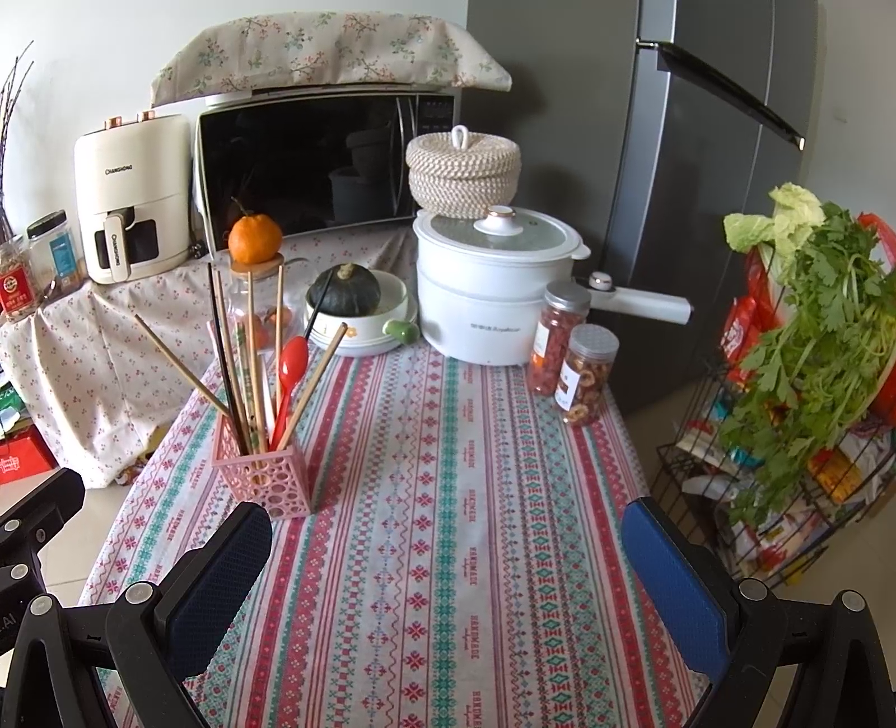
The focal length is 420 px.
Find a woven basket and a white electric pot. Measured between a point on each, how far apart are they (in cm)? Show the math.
Woven basket: at (462, 173), depth ≈ 50.5 cm
White electric pot: at (483, 274), depth ≈ 49.6 cm
Difference in the image plane ≈ 14.7 cm
Depth difference = 50.5 - 49.6 = 0.9 cm
Total distance = √(difference in the image plane² + depth difference²) = √(14.7² + 0.9²) = 14.7 cm
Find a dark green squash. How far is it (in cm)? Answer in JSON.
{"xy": [353, 294], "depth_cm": 56.3}
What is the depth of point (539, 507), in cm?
41.8
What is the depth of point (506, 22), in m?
0.67
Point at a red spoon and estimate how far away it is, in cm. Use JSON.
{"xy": [294, 357], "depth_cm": 34.2}
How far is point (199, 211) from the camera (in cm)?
61.1
